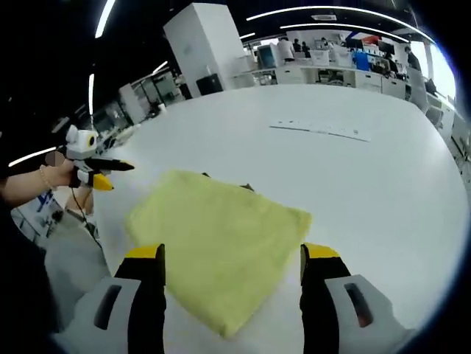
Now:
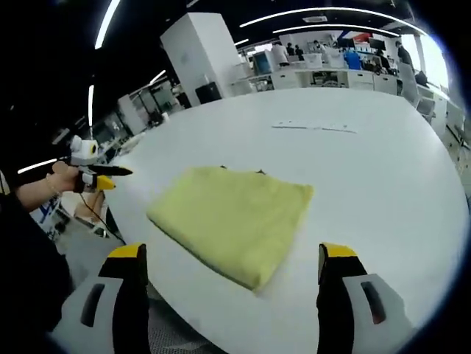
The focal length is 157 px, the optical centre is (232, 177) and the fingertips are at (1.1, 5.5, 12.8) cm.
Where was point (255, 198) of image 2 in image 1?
[240, 220]
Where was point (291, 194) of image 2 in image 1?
[283, 220]
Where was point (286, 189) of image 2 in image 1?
[278, 213]
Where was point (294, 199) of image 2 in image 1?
[287, 228]
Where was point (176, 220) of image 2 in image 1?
[149, 236]
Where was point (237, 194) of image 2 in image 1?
[216, 213]
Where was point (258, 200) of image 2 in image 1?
[243, 223]
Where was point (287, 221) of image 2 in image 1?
[275, 256]
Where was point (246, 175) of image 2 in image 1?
[230, 188]
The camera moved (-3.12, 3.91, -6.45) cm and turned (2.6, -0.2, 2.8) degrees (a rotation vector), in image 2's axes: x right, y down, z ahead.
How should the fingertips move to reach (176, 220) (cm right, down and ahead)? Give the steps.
Same point in image 1: (149, 236)
Lens distortion: too large to triangulate
Depth by eye ≈ 32.7 cm
Right of the camera ≈ -12.7 cm
Down from the camera ≈ 9.5 cm
Offset = (right, down, depth) - fingertips = (-12.7, 9.5, 32.7) - (1.1, 5.5, 12.8) = (-13.8, 4.0, 19.9) cm
If I closed now, would that point be between the fingertips? no
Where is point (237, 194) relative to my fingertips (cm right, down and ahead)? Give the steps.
Same point in image 1: (216, 213)
Lens distortion: small
With the camera's turn undone = (216, 213) rotated by (-2.6, 0.2, -2.8) degrees = (218, 221)
Disparity in y = 221 - 194 = 27 px
Pixels from centre = 221 - 177 = 44 px
Depth = (focal length * move down - pixels from centre * move ahead) / disparity = (157 * 3.91 - 44 * (-6.45)) / 27 = (613.87 - (-283.8)) / 27 = 897.67 / 27 = 33.2 cm
Right of the camera = (x - centre x) * depth / focal length = (237 - 232) * 33.2 / 157 = 1.1 cm
Down from the camera = (y - centre y) * depth / focal length = (194 - 177) * 33.2 / 157 = 3.6 cm
Offset = (right, down, depth) - fingertips = (1.1, 3.6, 33.2) - (1.1, 5.5, 12.8) = (0.0, -1.9, 20.4) cm
If I closed now, would that point be between the fingertips? no
